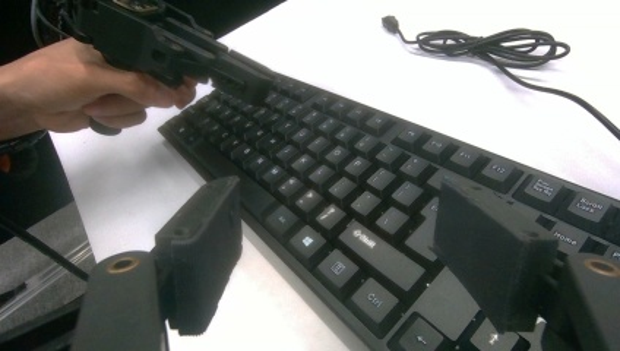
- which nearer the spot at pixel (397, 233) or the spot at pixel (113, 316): the spot at pixel (113, 316)
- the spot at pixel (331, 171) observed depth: 20.3 cm
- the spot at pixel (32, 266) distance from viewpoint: 117.2 cm
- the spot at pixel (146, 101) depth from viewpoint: 24.1 cm
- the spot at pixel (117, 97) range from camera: 24.8 cm
